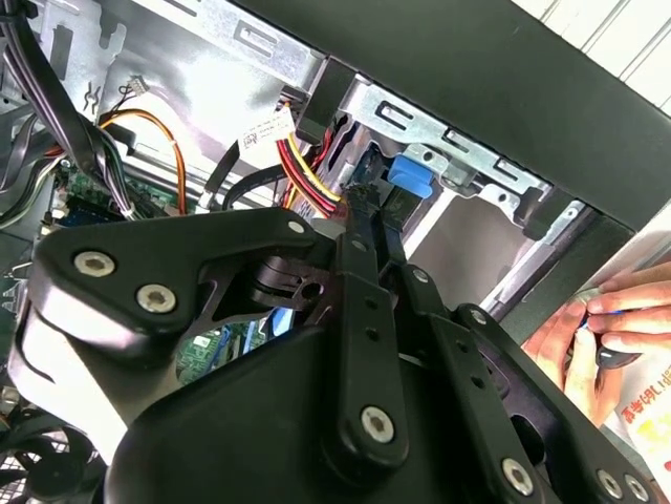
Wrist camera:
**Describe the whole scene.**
A black mechanical gripper reaches into an open computer case with a metal frame, green circuit boards and bundles of colored wires. A blue plastic piece sits near the gripper's tips, and part of a fan shows at the lower left. On the right, a person's hands hold a small dark object beside a white package with red printing.

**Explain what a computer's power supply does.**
It converts electricity from the wall outlet into the lower DC voltages that the computer's parts need.

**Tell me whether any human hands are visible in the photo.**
Yes, on the right side.

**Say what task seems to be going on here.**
A robot gripper seems to be handling a cable or connector inside an open computer case.

**between the point at <296, 439> and the spot at pixel <410, 177> which is further from camera**
Farther: the spot at pixel <410, 177>

**Tell me the distance between the camera and the point at <356, 438>. Give it in inches.**
That's 2.3 in.

